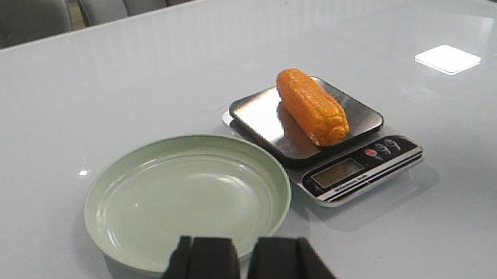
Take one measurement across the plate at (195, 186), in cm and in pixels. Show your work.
Actual size: about 19.4 cm
Edges: (84, 220), (288, 181)
Apparent size = sqrt((288 - 84)^2 + (220 - 181)^2) = 208 px
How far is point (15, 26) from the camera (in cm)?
101.2
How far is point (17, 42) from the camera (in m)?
1.028
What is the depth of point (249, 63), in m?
0.736
